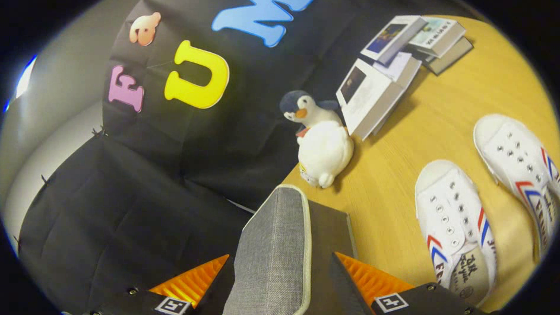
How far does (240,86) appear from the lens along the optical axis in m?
0.740

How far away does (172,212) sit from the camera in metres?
0.907

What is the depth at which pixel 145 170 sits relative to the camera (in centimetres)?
98.7

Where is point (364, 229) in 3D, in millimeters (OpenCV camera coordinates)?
(165, 155, 329)

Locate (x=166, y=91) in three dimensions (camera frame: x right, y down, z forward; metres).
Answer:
(-0.538, -0.384, 0.777)

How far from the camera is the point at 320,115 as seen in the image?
21.63 inches

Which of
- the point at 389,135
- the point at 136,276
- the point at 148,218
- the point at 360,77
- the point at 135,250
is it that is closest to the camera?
the point at 389,135

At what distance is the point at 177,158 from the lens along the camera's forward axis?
1.038m

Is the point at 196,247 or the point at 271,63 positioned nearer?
the point at 271,63

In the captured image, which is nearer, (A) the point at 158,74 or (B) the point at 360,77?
(B) the point at 360,77

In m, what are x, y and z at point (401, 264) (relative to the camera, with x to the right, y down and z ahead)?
(0.186, 0.177, 0.207)

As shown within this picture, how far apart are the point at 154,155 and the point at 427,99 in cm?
132.4

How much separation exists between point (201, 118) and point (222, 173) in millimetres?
382

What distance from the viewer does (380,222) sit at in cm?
30.0

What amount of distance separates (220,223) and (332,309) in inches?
36.62

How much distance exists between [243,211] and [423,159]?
1.031 m

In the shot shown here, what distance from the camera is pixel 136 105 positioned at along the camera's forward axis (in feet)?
2.747

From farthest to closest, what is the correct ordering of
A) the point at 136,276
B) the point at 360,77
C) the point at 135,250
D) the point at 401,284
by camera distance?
the point at 135,250, the point at 136,276, the point at 360,77, the point at 401,284

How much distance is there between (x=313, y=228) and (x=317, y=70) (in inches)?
24.77

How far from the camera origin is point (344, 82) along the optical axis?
57.6 centimetres

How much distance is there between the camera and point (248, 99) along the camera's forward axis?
2.538ft

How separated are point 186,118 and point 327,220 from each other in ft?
2.760

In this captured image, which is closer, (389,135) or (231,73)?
(389,135)
